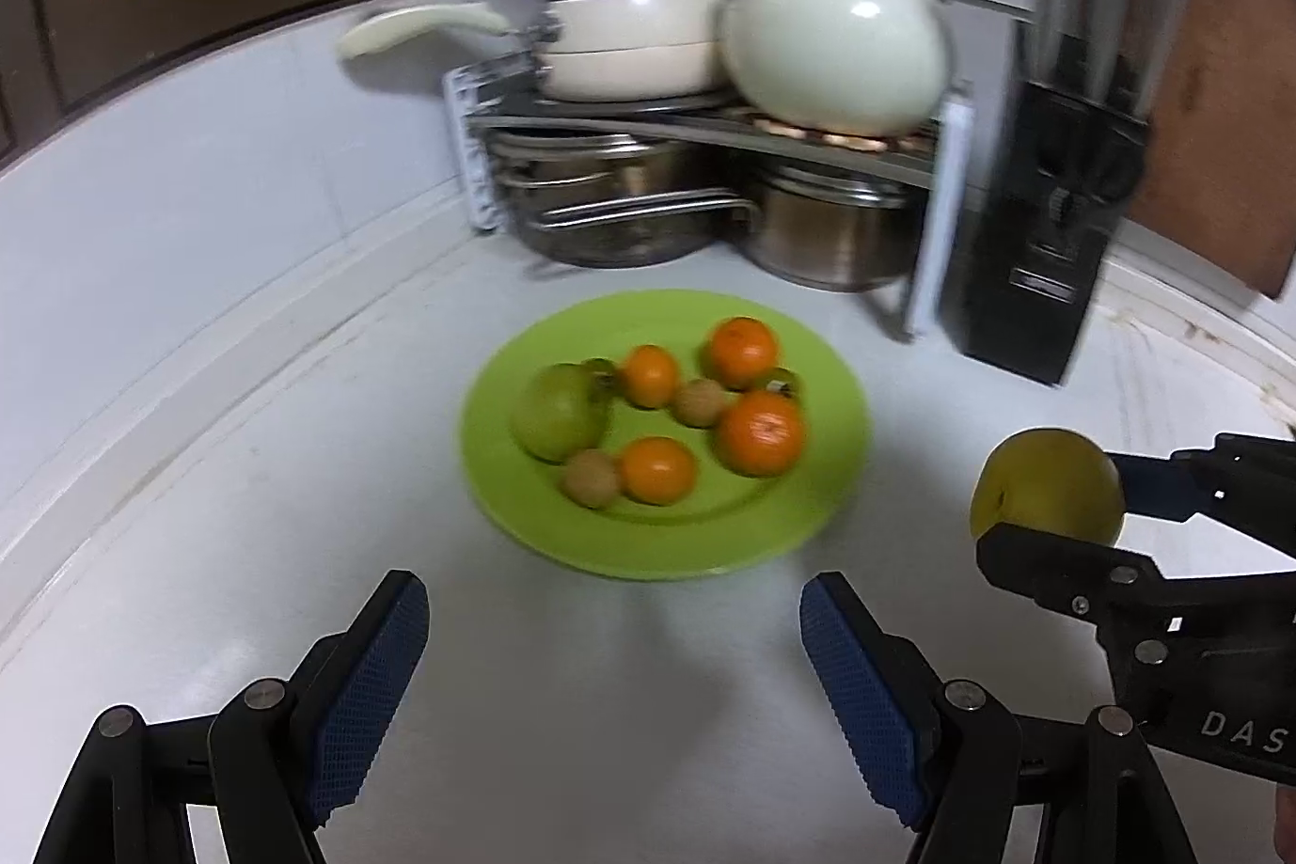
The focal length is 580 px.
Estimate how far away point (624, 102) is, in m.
0.381
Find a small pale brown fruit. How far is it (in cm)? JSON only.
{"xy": [592, 481], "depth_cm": 26.7}
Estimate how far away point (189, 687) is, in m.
0.213
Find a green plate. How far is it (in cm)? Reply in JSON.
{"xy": [727, 524], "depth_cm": 25.8}
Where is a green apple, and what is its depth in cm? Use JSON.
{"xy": [561, 417], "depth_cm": 27.6}
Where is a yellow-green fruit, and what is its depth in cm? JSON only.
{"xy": [1051, 481], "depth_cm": 12.5}
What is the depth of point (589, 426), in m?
0.280
